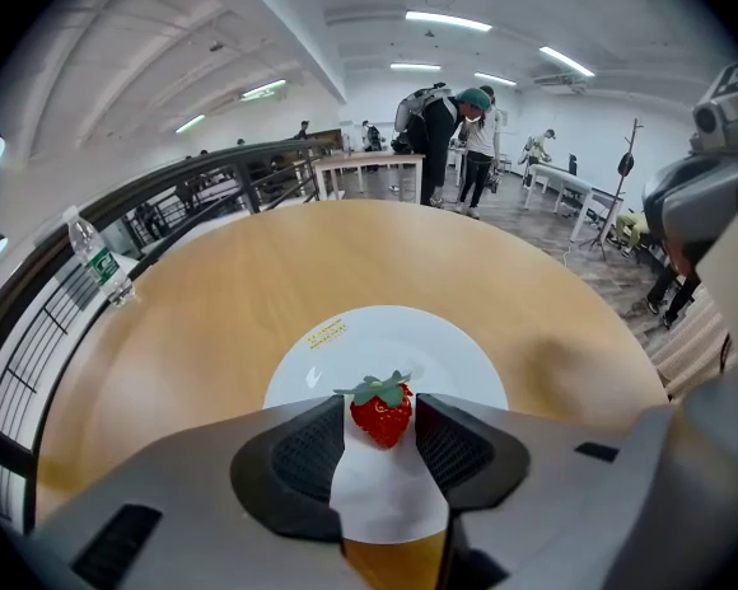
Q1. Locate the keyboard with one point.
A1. no keyboard in view

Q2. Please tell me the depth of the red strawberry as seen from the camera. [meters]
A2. 0.089 m

